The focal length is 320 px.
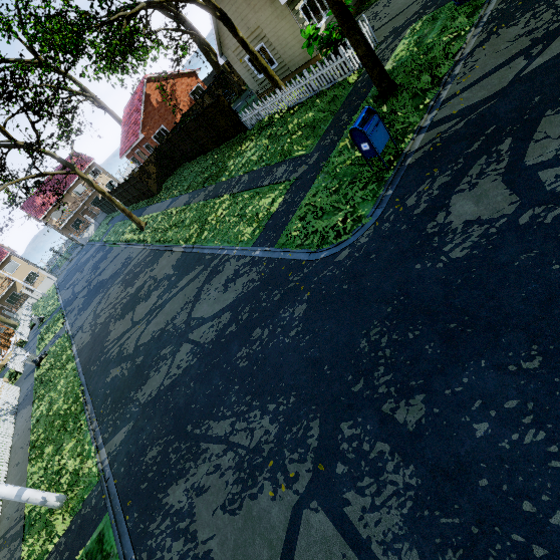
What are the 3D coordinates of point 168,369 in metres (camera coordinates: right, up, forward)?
(-3.13, -2.50, 8.98)

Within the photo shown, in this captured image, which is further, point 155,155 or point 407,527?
point 155,155

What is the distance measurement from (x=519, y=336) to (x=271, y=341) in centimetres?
424

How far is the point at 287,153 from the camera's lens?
12244 millimetres

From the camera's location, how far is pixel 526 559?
9.28 ft

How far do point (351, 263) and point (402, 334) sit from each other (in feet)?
6.76

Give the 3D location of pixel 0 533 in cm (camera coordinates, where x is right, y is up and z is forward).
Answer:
(-841, -762, 972)

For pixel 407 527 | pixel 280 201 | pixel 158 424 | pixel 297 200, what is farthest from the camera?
pixel 280 201

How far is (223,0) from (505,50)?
51.3 ft

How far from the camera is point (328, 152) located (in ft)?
33.2

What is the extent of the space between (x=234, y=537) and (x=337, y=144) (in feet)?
31.4

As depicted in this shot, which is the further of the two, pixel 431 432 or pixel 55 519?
pixel 55 519

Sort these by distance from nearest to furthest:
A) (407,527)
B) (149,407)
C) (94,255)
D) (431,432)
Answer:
1. (407,527)
2. (431,432)
3. (149,407)
4. (94,255)

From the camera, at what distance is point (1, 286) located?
49984mm

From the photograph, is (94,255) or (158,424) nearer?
(158,424)

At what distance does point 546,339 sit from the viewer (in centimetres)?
363

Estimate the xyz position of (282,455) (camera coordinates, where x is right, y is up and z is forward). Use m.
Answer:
(0.04, -2.71, 5.02)

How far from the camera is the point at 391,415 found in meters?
4.27

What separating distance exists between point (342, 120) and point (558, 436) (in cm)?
1029

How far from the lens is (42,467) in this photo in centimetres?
1047

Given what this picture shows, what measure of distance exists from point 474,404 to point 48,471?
40.1 feet

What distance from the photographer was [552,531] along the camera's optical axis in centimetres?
282

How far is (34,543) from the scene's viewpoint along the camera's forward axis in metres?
8.27
